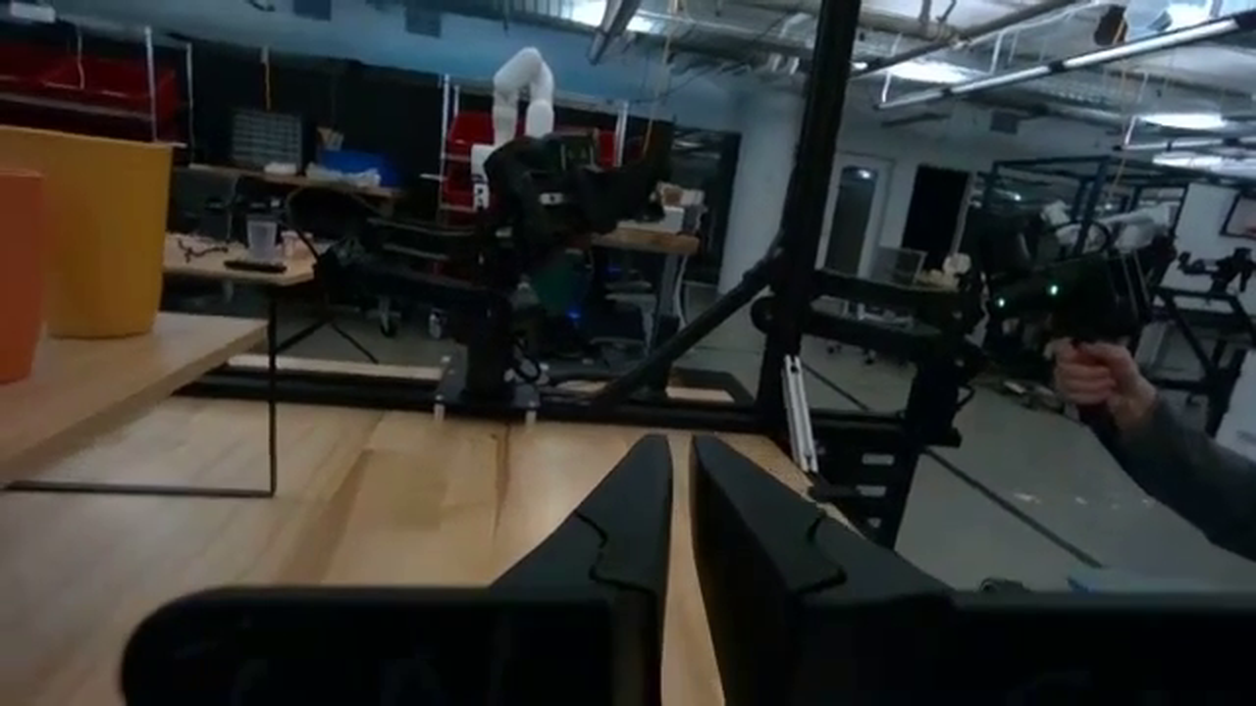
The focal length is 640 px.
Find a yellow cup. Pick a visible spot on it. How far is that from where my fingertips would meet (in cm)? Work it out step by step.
Where the fingertips would meet: pixel (691, 469), depth ≈ 11.0 cm
Yellow cup: pixel (106, 175), depth ≈ 37.5 cm
Forward = object depth - fingertip depth = 37.5 - 11.0 = 26.5 cm
Right of the fingertips ≈ -32.3 cm
Down from the fingertips ≈ -12.8 cm
Straight-line distance = sqrt(forward^2 + right^2 + down^2) = sqrt(26.5^2 + (-32.3)^2 + (-12.8)^2) = 43.7 cm
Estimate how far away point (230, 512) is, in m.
0.50
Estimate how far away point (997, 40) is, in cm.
425.0
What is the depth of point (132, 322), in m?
0.41
